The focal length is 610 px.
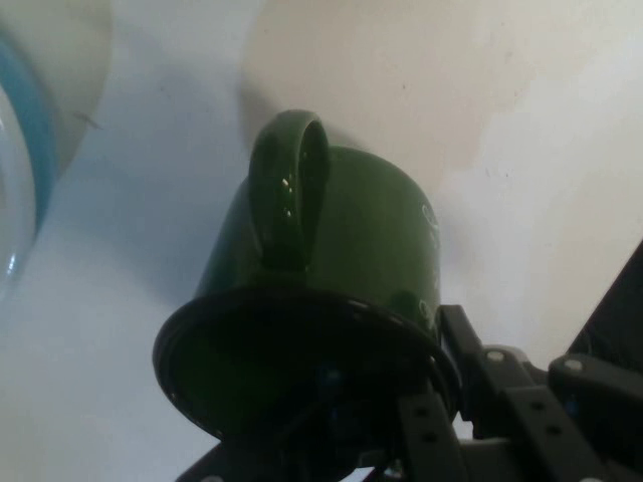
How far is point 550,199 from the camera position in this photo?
0.254m

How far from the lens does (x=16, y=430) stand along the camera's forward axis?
0.318 m

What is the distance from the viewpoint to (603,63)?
233 mm

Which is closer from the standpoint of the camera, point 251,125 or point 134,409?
point 251,125

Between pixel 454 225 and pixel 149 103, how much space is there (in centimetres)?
13.7

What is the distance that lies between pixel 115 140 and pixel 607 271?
217 millimetres

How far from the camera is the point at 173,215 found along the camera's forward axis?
0.874ft

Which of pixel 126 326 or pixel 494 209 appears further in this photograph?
pixel 126 326

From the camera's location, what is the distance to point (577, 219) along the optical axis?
0.257 metres

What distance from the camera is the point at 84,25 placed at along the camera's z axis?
0.239 m

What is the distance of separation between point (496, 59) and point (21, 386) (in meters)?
0.269

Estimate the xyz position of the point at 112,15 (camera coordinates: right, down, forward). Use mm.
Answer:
(-81, -87, 237)

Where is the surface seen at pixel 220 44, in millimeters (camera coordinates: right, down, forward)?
(-40, -76, 238)

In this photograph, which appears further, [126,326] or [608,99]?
[126,326]

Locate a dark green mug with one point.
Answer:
(342,261)

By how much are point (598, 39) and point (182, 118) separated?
16.4cm

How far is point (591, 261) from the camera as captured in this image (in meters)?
0.264

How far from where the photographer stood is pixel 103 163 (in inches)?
10.21
